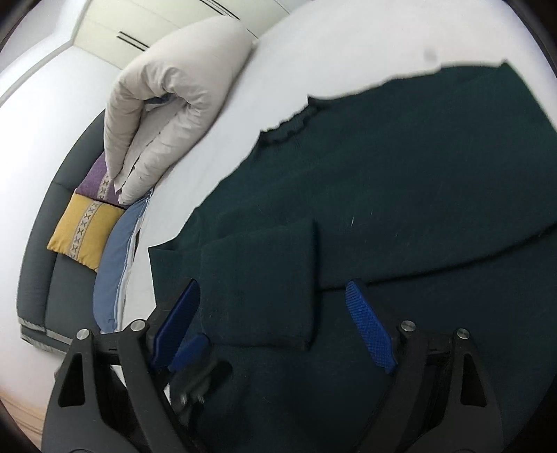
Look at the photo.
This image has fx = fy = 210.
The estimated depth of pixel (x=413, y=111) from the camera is 16 centimeters.
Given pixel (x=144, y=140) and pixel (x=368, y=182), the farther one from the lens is pixel (x=144, y=140).
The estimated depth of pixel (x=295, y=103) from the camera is 33 centimeters.
